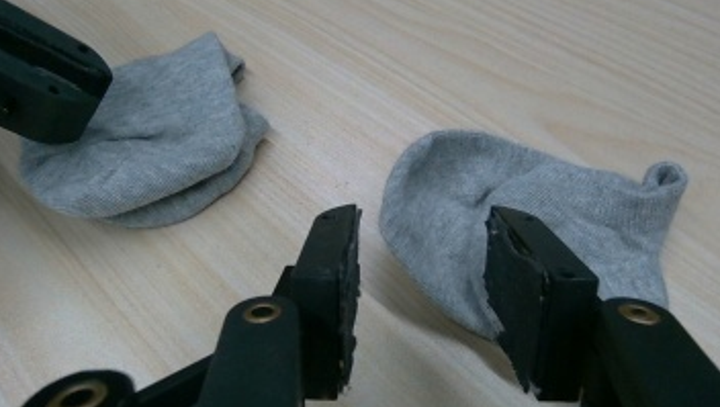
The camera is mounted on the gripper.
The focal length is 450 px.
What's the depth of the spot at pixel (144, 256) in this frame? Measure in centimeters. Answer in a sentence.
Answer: Looking through the camera, the spot at pixel (144, 256) is about 15.5 centimeters away.
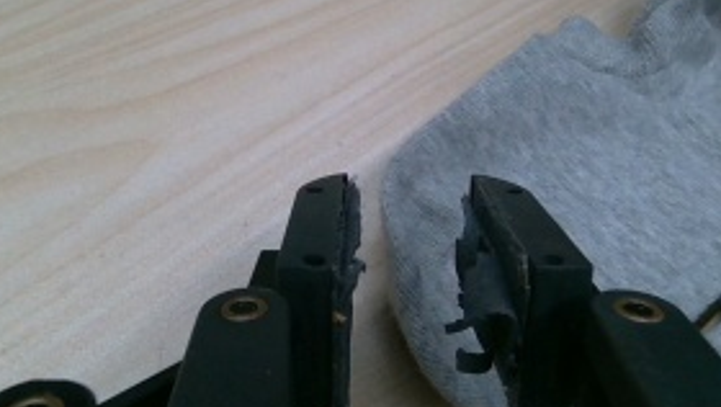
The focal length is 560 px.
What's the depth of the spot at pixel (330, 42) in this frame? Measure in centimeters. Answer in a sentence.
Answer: Looking through the camera, the spot at pixel (330, 42) is about 16.2 centimeters away.
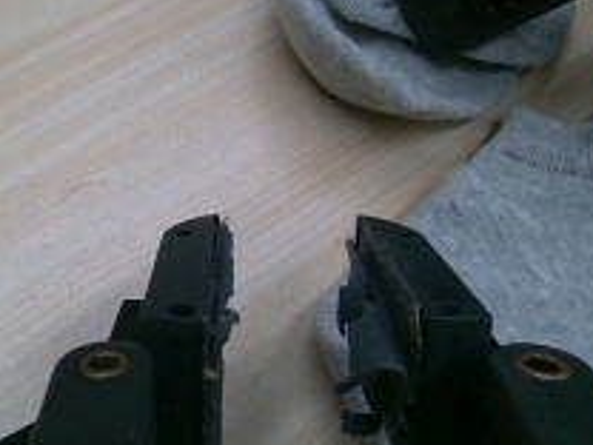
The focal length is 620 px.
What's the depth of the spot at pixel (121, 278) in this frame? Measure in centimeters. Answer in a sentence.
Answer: Looking through the camera, the spot at pixel (121, 278) is about 13.1 centimeters away.
